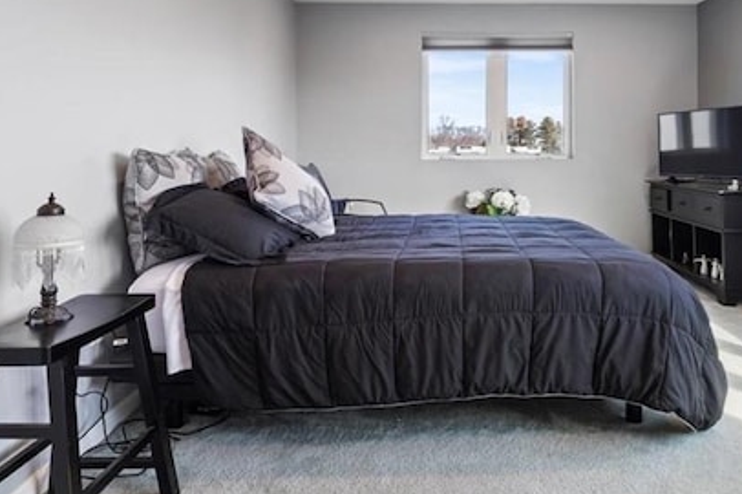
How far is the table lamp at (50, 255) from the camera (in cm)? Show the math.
Edge pixels: (48, 195), (64, 323)
Actual span ≈ 35.3 cm
Span in the image = √((64 - 48)² + (323 - 195)²) = 129 px
Focal length ≈ 530 px
Depth = focal length · actual span / span in the image = 530 · 35.3 / 129 = 145.0 cm
